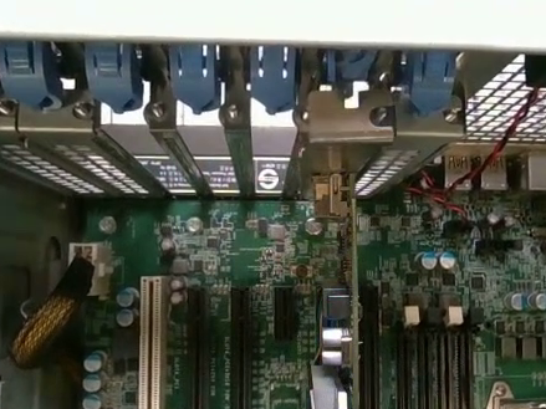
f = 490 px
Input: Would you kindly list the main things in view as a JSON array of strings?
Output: ["green circuit board", "blue clips", "metal slot brackets", "expansion card", "white slot", "black slots", "capacitors", "red wires", "braided cable bundle", "perforated metal panels"]
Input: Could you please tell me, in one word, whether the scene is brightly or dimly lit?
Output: Brightly
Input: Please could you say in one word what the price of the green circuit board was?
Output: Unknown
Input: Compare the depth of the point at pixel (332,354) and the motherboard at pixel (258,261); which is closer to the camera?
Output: the point at pixel (332,354)
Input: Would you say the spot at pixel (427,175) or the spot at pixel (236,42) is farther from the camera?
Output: the spot at pixel (427,175)
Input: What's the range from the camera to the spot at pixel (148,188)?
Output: roughly 8.7 in
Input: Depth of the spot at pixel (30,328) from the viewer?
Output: roughly 6.5 in
